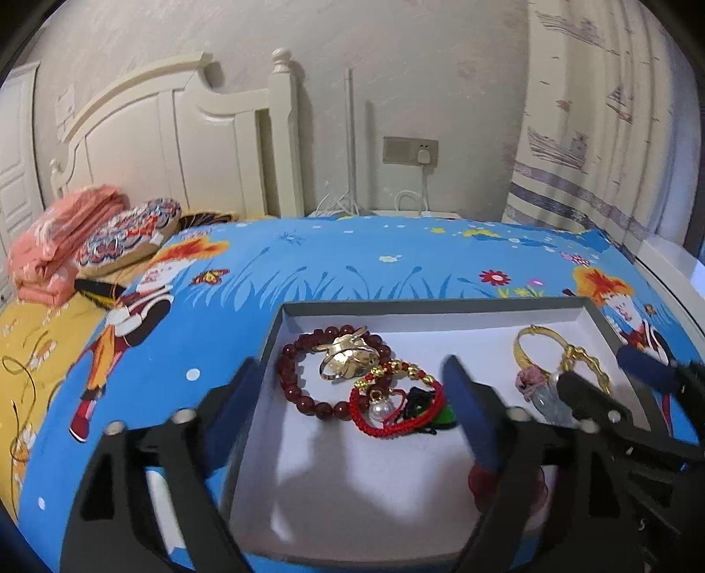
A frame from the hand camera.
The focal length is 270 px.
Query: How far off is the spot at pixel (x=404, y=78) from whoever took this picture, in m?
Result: Somewhere near 0.621 meters.
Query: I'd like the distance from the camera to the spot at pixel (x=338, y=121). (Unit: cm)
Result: The depth is 71.7 centimeters.
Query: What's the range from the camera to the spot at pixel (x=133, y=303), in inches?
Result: That's 9.5 inches.
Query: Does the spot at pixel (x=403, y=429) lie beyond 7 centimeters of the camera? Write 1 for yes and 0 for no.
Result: 1
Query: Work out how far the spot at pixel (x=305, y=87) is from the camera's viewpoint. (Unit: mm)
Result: Estimated at 652 millimeters.
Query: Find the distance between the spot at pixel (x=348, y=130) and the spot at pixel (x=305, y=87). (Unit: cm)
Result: Roughly 21.3 centimeters.
